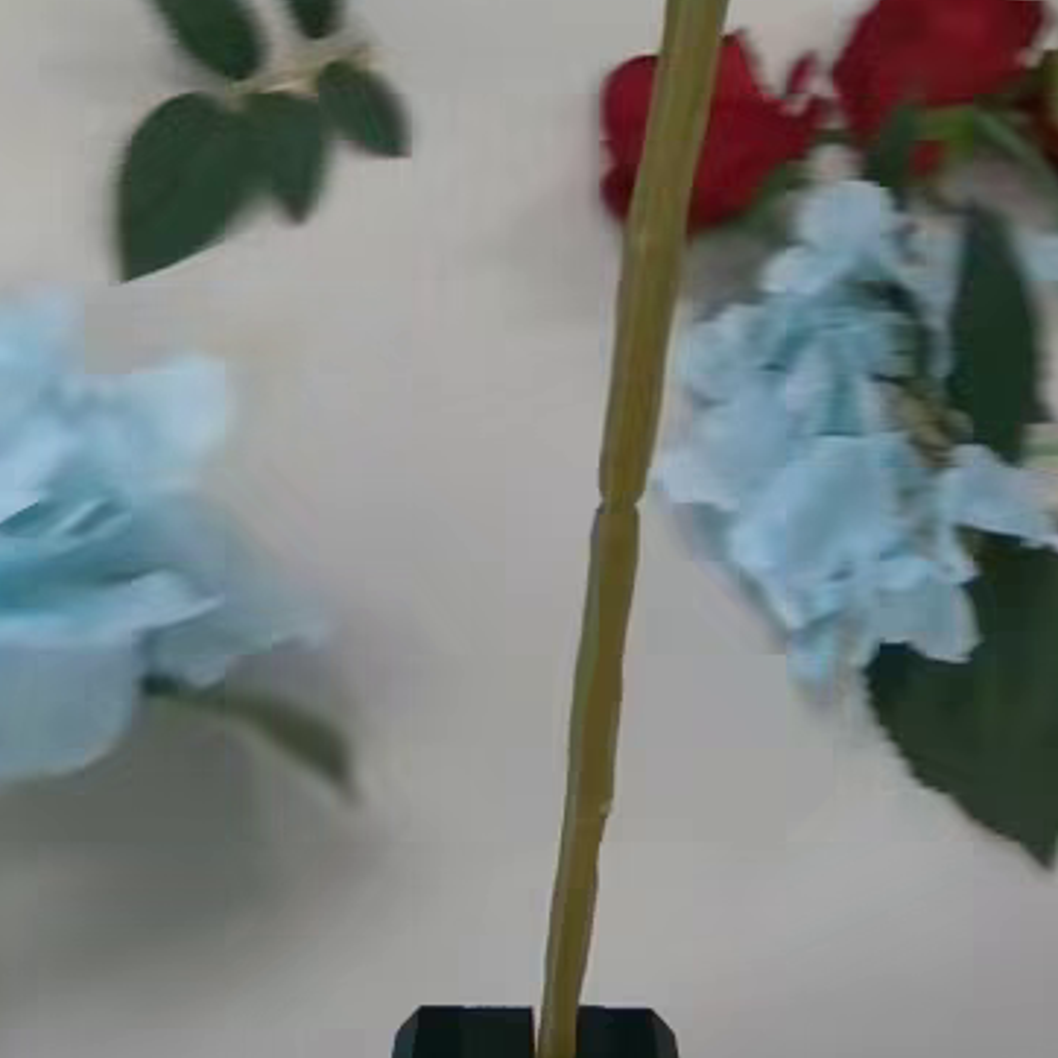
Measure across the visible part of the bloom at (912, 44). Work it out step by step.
Physical size ≈ 7.6 cm
Opposite edges: (834, 75), (1028, 0)
Size in the image = √((1028 − 834)² + (75 − 0)²) = 208 px
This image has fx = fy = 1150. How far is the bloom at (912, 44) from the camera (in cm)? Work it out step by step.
Depth = focal length × physical size / size in the image = 1150 × 7.6 / 208 = 42.0 cm
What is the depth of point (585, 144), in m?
0.455
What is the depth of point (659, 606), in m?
0.370
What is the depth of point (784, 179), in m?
0.406
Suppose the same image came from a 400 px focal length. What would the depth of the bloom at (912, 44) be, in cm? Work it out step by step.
Depth = focal length × physical size / size in the image = 400 × 7.6 / 208 = 14.6 cm
